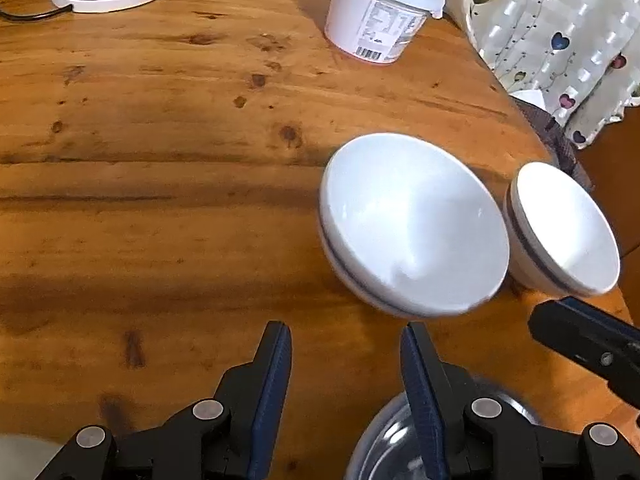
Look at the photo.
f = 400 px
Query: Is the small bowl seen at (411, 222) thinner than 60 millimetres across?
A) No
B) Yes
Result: A
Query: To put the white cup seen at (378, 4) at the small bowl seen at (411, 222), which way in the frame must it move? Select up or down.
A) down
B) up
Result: A
